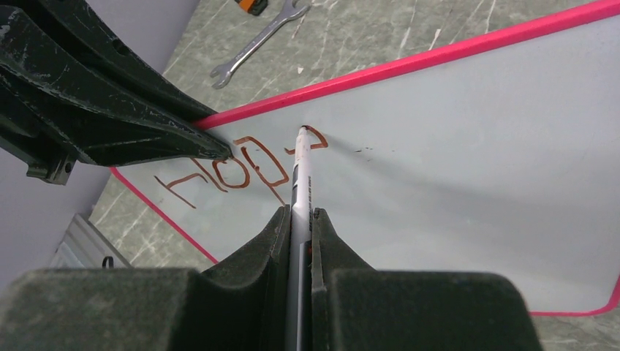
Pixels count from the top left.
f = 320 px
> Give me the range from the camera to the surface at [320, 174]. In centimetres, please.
about 21.4 cm
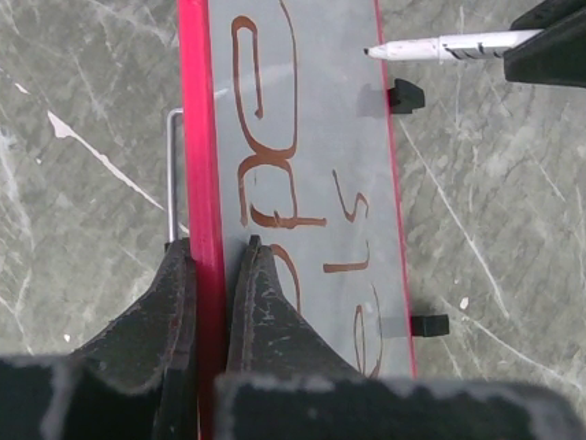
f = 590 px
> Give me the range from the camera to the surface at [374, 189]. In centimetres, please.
about 31.6 cm
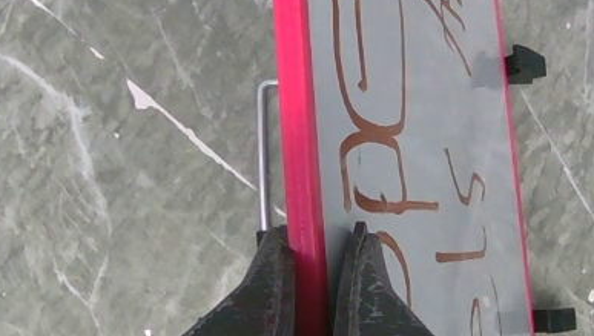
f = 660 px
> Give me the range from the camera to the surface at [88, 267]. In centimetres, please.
about 38.9 cm
